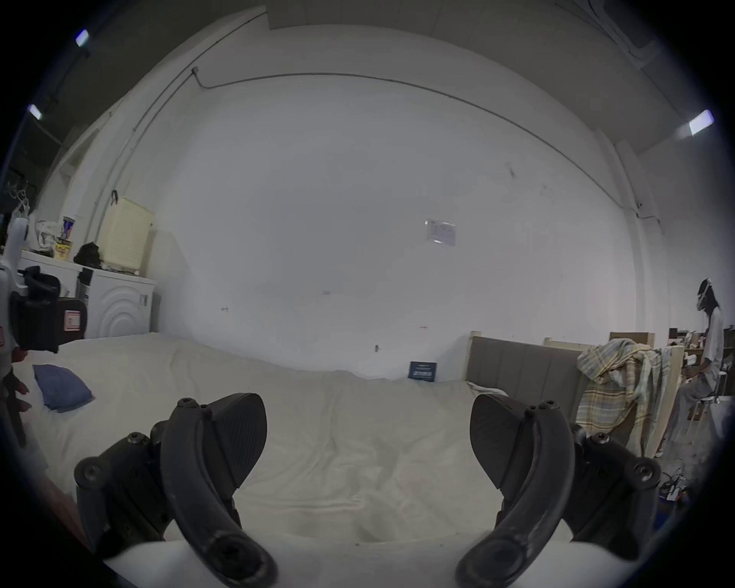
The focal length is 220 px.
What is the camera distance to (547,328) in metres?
1.38

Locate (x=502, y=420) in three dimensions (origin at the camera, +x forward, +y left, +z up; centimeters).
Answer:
(6.9, -5.6, -5.2)

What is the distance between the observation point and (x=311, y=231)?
1281mm

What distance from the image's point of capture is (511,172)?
148.3cm

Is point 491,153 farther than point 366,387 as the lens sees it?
Yes

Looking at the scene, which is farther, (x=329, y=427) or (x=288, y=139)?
(x=288, y=139)

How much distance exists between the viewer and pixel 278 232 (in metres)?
1.26

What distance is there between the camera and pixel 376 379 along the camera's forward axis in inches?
44.67

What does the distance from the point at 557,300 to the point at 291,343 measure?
2.13m

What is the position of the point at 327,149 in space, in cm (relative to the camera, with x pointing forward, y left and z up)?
(134.6, 28.8, 105.6)

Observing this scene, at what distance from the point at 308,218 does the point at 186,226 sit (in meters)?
0.98

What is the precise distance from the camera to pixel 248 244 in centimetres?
123.9

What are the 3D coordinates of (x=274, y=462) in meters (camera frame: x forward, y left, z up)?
(0.350, 0.201, -0.363)

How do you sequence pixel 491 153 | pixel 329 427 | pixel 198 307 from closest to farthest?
pixel 329 427 → pixel 198 307 → pixel 491 153

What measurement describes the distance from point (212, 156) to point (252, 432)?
2.11m

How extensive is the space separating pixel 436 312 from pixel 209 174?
1.99 meters

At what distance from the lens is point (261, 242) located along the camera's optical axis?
4.091 ft

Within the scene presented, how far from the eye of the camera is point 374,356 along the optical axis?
1247mm

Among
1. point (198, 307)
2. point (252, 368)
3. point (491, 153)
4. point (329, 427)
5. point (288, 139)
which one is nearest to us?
point (329, 427)

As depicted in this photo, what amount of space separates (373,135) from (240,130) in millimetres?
1164

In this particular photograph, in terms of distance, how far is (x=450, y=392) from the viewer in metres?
0.96

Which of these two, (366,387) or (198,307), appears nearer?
(366,387)

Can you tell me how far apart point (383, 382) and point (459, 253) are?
0.95 metres
